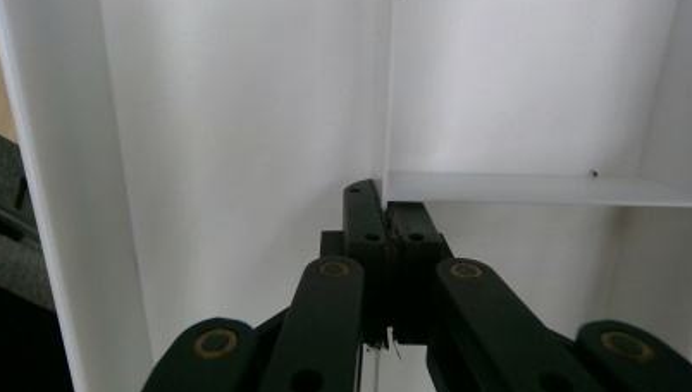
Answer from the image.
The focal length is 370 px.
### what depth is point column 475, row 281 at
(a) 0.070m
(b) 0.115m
a

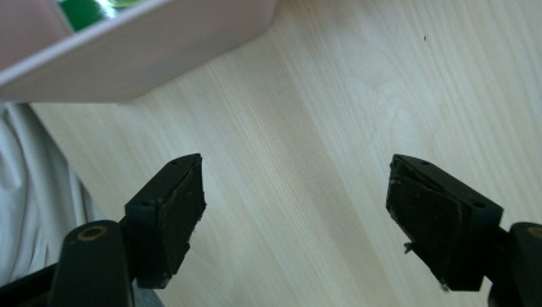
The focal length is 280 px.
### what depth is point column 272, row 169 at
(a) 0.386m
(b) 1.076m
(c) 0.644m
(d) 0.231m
d

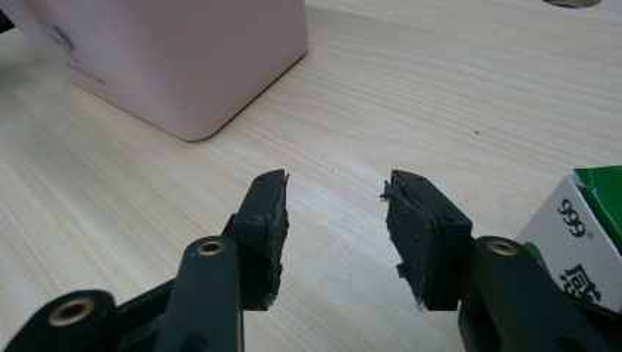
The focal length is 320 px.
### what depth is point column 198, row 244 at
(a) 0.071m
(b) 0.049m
a

